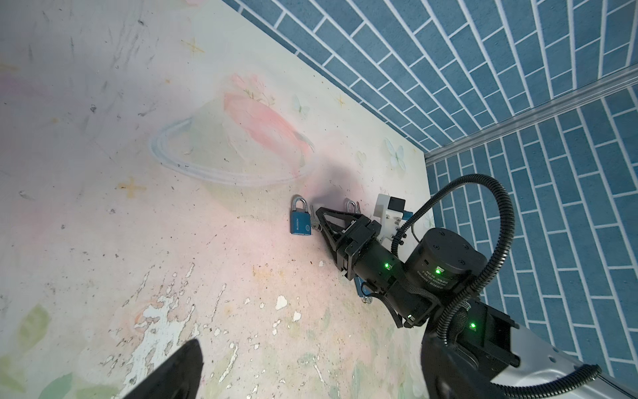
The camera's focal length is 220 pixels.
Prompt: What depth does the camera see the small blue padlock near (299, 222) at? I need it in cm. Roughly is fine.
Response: roughly 37 cm

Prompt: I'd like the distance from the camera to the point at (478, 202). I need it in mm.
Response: roughly 743 mm

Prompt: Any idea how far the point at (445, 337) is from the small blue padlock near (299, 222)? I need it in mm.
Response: roughly 238 mm

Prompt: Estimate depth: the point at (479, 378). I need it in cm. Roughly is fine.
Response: roughly 7 cm

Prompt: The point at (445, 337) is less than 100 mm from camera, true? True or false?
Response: false

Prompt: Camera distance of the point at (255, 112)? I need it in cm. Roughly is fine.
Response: roughly 37 cm

